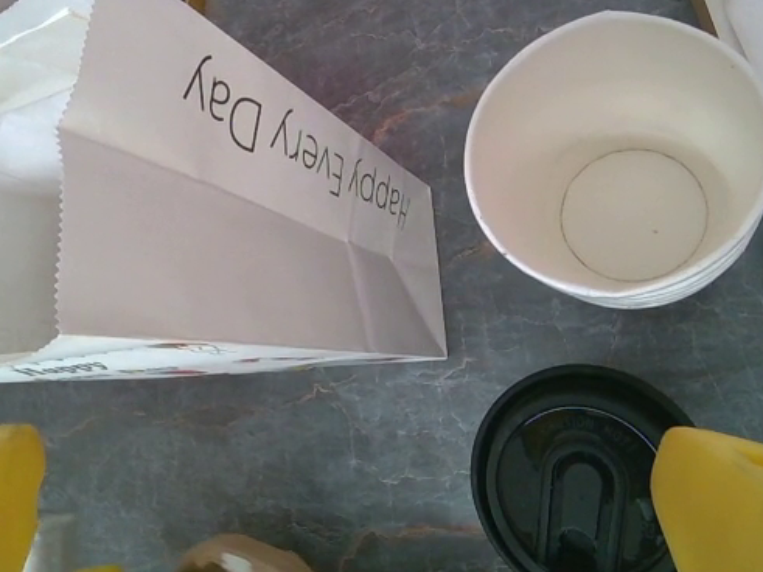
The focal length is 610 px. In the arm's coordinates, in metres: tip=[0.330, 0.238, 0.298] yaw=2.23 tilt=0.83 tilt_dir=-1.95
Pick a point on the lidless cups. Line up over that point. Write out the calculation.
Lidless cups: at (622, 157)
Spot straight below the gripper: (553, 408)
Error right in the image ≈ 0.030 m
Error up in the image ≈ 0.108 m
Image right, in the arm's axes = (cos(yaw), sin(yaw)) = (cos(2.23), sin(2.23)) = (-0.612, 0.790)
Image up, in the arm's axes = (-sin(yaw), cos(yaw)) = (-0.790, -0.612)
Move = error right × image right + error up × image up = 0.030 × (-0.612, 0.790) + 0.108 × (-0.790, -0.612) = (-0.104, -0.042) m
Goal = tip + move = (0.330, 0.238) + (-0.104, -0.042) = (0.226, 0.196) m
Length of the move = √((-0.104)² + (-0.042)²) = 0.112 m
Lined up to begin with (within 0.02 m)? 0.112 ≥ 0.02, so no
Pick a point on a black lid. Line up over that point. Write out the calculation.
Black lid: at (583, 482)
Spot straight below the gripper: (553, 408)
Error right in the image ≈ 0.009 m
Error up in the image ≈ -0.026 m
Image right, in the arm's axes = (cos(yaw), sin(yaw)) = (cos(2.23), sin(2.23)) = (-0.612, 0.790)
Image up, in the arm's axes = (-sin(yaw), cos(yaw)) = (-0.790, -0.612)
Move = error right × image right + error up × image up = 0.009 × (-0.612, 0.790) + (-0.026) × (-0.790, -0.612) = (0.015, 0.023) m
Goal = tip + move = (0.330, 0.238) + (0.015, 0.023) = (0.345, 0.261) m
Length of the move = √(0.015² + 0.023²) = 0.027 m
Lined up to begin with (within 0.02 m)? 0.027 ≥ 0.02, so no
